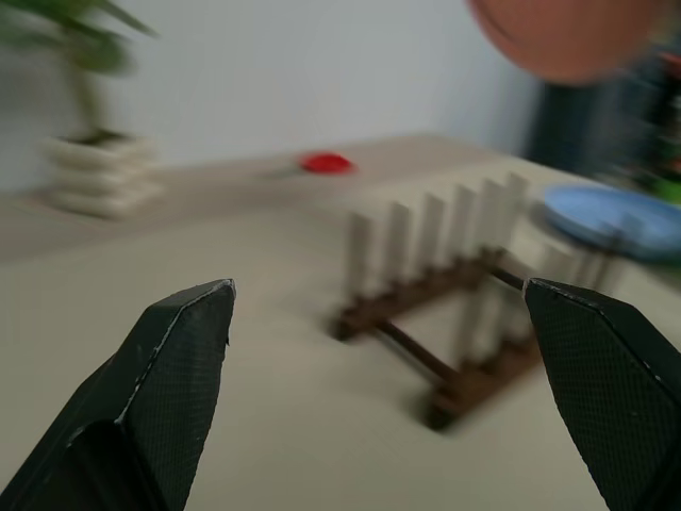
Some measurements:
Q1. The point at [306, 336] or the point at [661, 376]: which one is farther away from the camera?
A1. the point at [306, 336]

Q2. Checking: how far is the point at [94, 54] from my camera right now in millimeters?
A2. approximately 443 mm

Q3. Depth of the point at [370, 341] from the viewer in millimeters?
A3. approximately 323 mm

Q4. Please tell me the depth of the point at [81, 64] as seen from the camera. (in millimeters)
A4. approximately 452 mm

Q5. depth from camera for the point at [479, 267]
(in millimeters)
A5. approximately 404 mm

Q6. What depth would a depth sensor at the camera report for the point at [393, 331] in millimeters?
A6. approximately 320 mm

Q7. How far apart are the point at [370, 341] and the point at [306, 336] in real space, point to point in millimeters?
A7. approximately 49 mm

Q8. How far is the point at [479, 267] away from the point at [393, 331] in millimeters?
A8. approximately 134 mm

